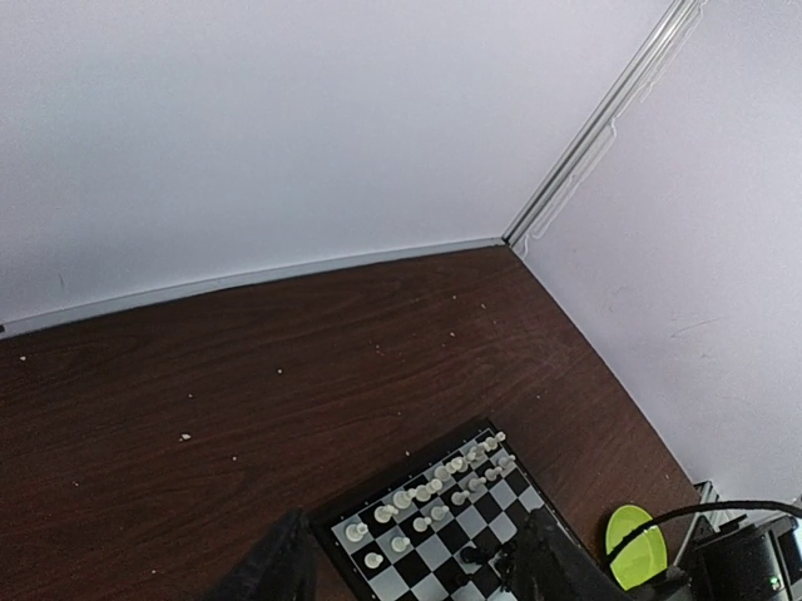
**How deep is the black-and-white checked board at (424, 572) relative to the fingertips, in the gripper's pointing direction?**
17.0 centimetres.

